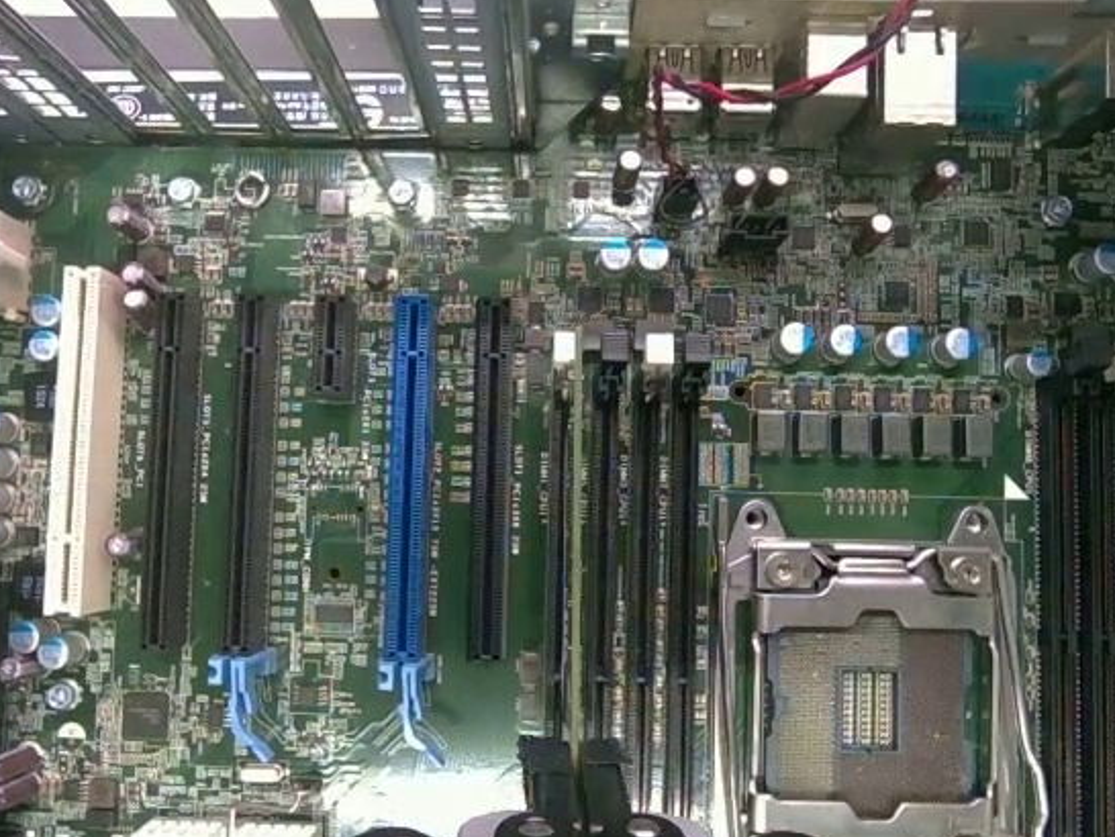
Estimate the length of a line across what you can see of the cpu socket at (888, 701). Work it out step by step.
Physical size ≈ 7.6 cm
Edges: (716, 697), (1028, 706)
Apparent size = sqrt((1028 - 716)^2 + (706 - 697)^2) = 312 px
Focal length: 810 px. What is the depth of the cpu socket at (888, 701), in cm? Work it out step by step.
Depth = focal length * physical size / apparent size = 810 * 7.6 / 312 = 19.7 cm
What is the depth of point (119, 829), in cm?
20.3
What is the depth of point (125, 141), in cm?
21.3
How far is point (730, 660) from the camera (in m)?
0.201
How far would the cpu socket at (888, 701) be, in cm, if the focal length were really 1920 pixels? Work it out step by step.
Depth = focal length * physical size / apparent size = 1920 * 7.6 / 312 = 46.8 cm
